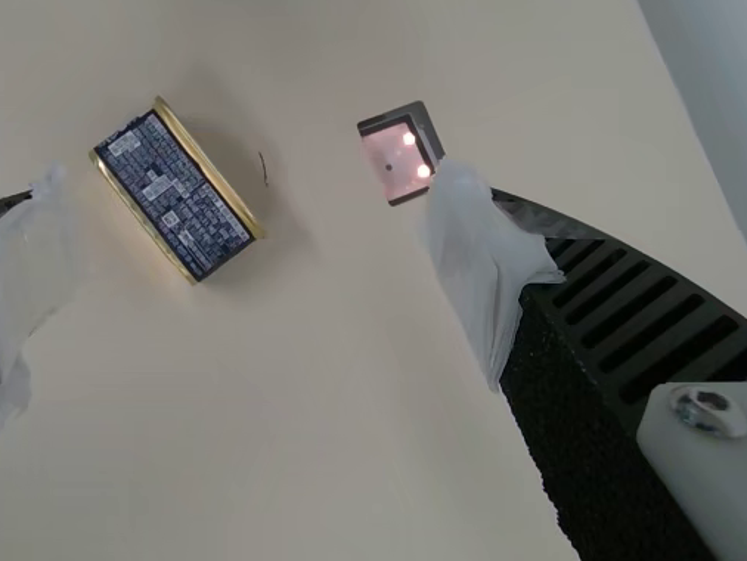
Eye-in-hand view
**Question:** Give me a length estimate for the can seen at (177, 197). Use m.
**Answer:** 0.094 metres.

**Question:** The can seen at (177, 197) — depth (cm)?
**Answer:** 31.6 centimetres.

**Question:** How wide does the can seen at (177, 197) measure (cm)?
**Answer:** 5.0 centimetres.

